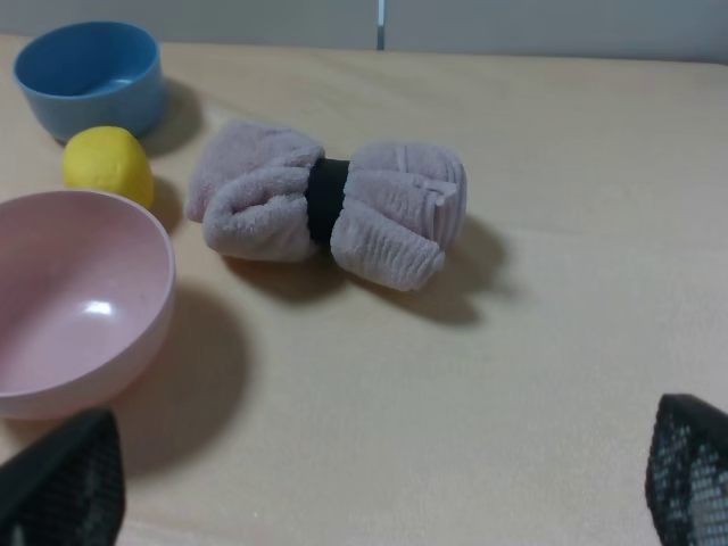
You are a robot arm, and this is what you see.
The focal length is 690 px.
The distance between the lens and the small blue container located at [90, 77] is six hundred fifteen millimetres.
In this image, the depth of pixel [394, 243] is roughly four hundred thirty-one millimetres.
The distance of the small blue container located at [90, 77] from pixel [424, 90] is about two hundred ninety-seven millimetres.
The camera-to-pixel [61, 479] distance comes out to ninety-five millimetres.
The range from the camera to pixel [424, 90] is six hundred thirty-five millimetres.
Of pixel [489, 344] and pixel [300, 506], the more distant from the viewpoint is pixel [489, 344].
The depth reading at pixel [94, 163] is four hundred seventy-nine millimetres.
